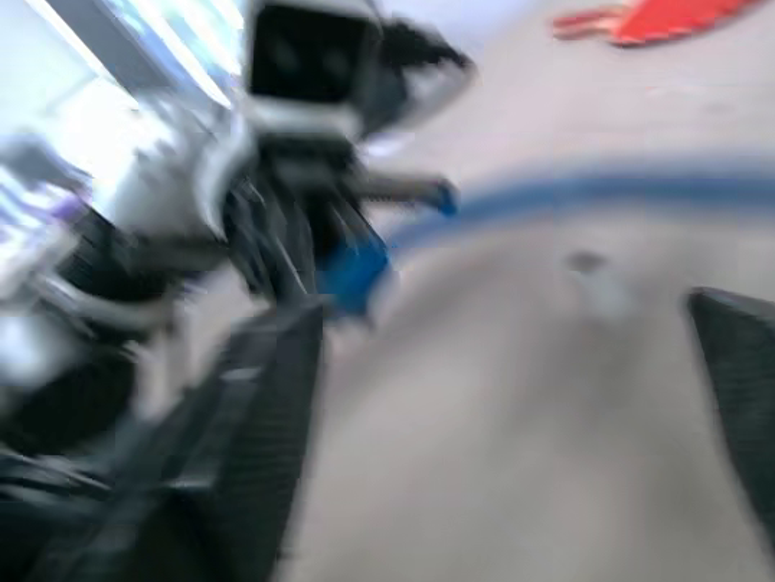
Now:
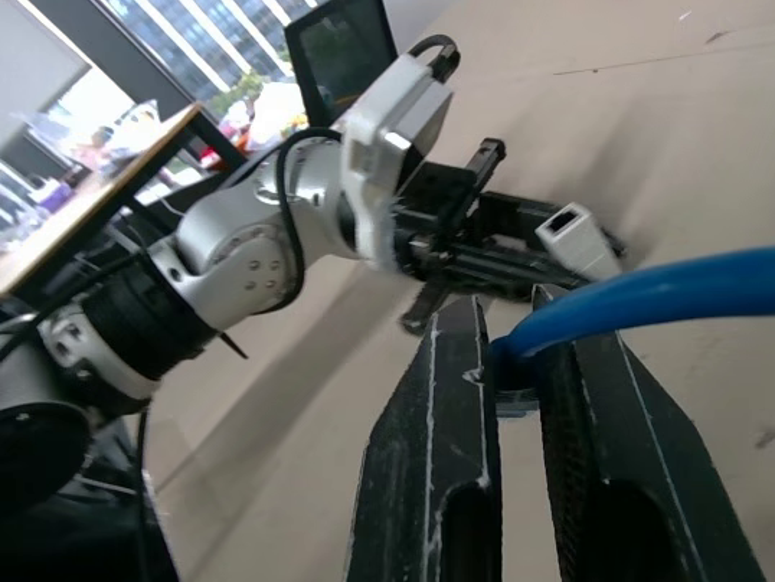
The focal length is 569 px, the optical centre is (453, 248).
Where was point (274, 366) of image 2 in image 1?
hidden
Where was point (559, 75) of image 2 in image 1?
[577, 131]
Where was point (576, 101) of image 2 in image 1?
[594, 157]
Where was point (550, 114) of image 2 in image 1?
[569, 166]
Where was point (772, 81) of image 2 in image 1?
[773, 157]
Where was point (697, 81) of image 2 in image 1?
[706, 150]
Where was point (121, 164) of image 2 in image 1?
hidden
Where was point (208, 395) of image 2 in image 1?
hidden
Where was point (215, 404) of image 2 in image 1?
hidden
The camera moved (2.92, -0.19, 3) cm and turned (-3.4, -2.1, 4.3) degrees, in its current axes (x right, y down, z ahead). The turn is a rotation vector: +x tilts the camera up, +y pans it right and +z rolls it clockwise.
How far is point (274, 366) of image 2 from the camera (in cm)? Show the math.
Same point in image 1: hidden, so can't triangulate
Estimated depth ≈ 35.3 cm
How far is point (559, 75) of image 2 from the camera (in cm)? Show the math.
Same point in image 1: (577, 131)
Lens distortion: small
Without the rotation = (577, 131) rotated by (3.4, 2.1, -4.3) degrees = (590, 84)
Parallax in x = 590 - 559 = 31 px
Pixels from centre = 590 - 453 = 137 px
Depth = (focal length * move right - pixels from centre * move ahead) / parallax = (569 * 2.92 - 137 * 3) / 31 = (1661.48 - 411) / 31 = 1250.48 / 31 = 40.3 cm
